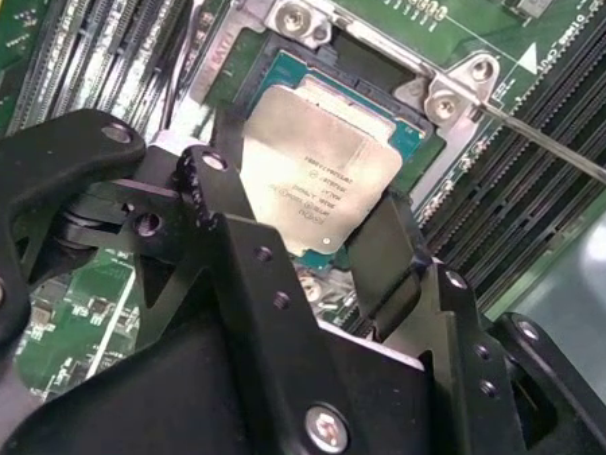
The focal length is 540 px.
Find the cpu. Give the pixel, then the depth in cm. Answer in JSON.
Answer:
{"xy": [321, 183], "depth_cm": 14.9}

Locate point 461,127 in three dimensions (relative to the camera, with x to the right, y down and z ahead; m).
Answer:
(0.044, -0.028, 0.150)

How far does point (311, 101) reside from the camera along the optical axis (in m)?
0.136

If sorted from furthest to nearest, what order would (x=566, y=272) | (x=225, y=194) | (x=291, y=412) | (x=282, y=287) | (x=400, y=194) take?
(x=566, y=272) → (x=400, y=194) → (x=225, y=194) → (x=282, y=287) → (x=291, y=412)

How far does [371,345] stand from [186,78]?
0.085 m

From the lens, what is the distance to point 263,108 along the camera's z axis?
135 mm

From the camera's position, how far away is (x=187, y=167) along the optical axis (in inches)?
4.39

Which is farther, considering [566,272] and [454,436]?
[566,272]

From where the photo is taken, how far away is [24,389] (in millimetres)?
63

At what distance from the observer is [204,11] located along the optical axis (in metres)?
0.130

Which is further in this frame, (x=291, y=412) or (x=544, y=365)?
(x=544, y=365)

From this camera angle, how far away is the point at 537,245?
0.173m

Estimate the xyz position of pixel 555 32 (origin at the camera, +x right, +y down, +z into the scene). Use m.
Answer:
(0.066, -0.051, 0.140)

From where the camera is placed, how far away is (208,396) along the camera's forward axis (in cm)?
6.9

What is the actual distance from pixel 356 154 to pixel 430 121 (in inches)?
0.90

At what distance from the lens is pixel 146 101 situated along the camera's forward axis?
0.141 metres

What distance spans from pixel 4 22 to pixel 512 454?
0.120 meters
